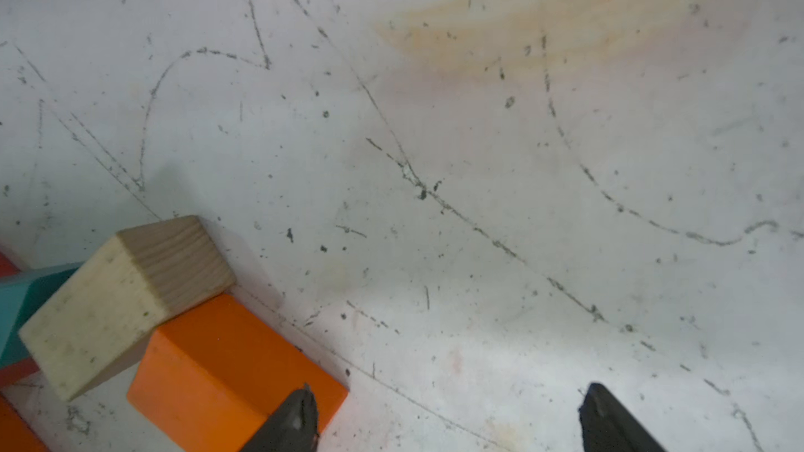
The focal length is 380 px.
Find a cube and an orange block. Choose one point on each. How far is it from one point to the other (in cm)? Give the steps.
Cube: at (157, 268), depth ≈ 11.9 cm
Orange block: at (220, 371), depth ≈ 11.7 cm
Gap across the image ≈ 3.6 cm
Depth gap = 11.9 − 11.7 = 0.2 cm
Straight-line distance = √(gap across the image² + depth gap²) = √(3.6² + 0.2²) = 3.6 cm
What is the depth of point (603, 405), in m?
0.09
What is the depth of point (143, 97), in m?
0.14
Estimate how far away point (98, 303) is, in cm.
11.9
